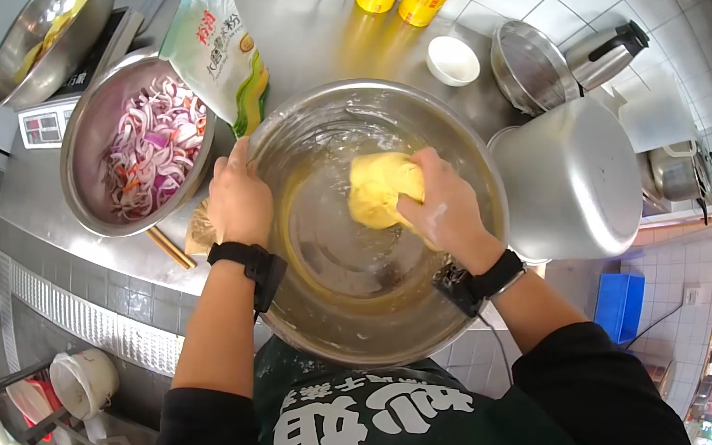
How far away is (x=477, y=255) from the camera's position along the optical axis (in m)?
0.29

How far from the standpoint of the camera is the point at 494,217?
43.5cm

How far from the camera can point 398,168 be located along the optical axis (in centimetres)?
34.6

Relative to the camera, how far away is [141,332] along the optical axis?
3.520ft

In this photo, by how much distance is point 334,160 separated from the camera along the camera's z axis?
510 mm

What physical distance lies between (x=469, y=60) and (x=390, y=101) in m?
0.27

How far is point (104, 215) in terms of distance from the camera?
0.36 metres

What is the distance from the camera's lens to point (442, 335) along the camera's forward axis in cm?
39.8

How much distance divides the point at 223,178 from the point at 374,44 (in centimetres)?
59.2

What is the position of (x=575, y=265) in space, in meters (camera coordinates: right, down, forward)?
(1.409, 0.288, 1.480)

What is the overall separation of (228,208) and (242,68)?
0.23 m

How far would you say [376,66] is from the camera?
723 millimetres

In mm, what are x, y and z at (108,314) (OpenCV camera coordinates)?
(-1280, 481, 1046)

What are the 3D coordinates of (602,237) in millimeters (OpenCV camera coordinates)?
(393, 27, 344)

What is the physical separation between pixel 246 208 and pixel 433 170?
8.16 inches

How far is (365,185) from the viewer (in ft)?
1.34

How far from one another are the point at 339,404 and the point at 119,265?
483 mm
